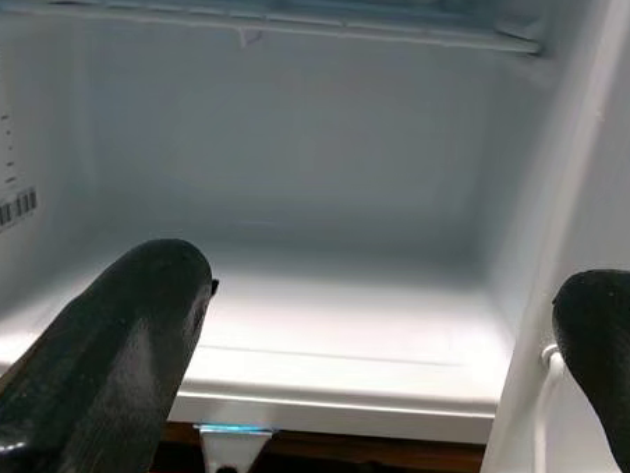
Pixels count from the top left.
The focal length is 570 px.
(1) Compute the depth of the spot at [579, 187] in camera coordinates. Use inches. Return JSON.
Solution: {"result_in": 6.2}
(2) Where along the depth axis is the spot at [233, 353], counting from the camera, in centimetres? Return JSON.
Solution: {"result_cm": 35.7}
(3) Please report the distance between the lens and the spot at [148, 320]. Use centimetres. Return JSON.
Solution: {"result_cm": 7.7}
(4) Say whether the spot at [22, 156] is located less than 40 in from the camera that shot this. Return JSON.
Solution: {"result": true}
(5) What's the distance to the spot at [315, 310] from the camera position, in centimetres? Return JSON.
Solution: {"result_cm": 40.0}
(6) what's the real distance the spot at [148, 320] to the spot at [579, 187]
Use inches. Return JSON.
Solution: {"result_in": 5.1}
